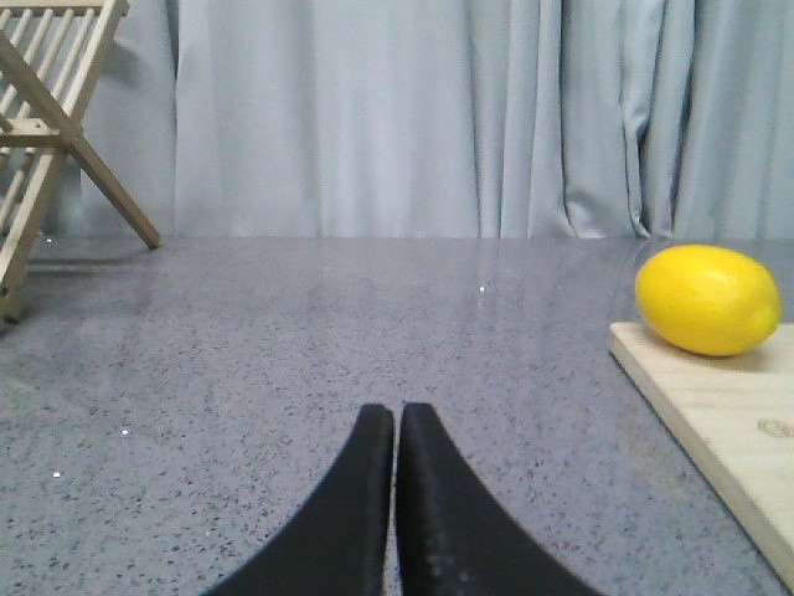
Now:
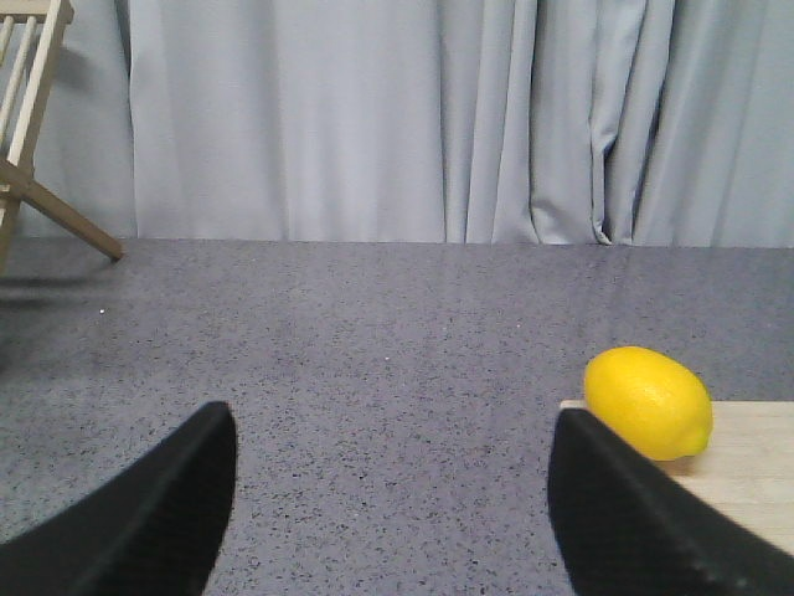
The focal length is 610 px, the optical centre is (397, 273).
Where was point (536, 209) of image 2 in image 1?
[571, 202]
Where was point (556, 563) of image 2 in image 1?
[618, 445]
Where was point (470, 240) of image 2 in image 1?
[505, 235]
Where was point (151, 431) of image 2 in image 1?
[181, 352]
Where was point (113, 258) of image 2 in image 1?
[151, 246]
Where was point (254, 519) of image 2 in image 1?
[287, 410]
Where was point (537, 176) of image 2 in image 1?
[570, 168]
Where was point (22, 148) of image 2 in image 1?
[74, 105]
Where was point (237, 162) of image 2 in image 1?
[274, 155]
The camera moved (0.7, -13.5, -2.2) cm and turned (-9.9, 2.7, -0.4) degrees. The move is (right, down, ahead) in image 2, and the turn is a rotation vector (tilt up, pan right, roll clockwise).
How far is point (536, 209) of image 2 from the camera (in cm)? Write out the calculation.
In image 1: (571, 202)
Lens distortion: small
With the camera's turn undone = (571, 202) rotated by (9.9, -2.7, 0.4) degrees = (547, 95)
Parallax in y = 95 − 209 = -114 px
Pixels from centre = 95 − 273 = -178 px
Depth = (focal length × move down − pixels from centre × move ahead) ÷ parallax = (610 × (-13.5) − (-178) × (-2.2)) ÷ (-114) = (-8235 − 391.6) ÷ (-114) = -8626.6 ÷ (-114) = 75.7 cm
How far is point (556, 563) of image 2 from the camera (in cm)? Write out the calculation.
In image 1: (618, 445)
Lens distortion: small
With the camera's turn undone = (618, 445) rotated by (9.9, -2.7, 0.4) degrees = (579, 335)
Parallax in y = 335 − 563 = -228 px
Pixels from centre = 335 − 273 = 62 px
Depth = (focal length × move down − pixels from centre × move ahead) ÷ parallax = (610 × (-13.5) − 62 × (-2.2)) ÷ (-228) = (-8235 − (-136.4)) ÷ (-228) = -8098.6 ÷ (-228) = 35.5 cm
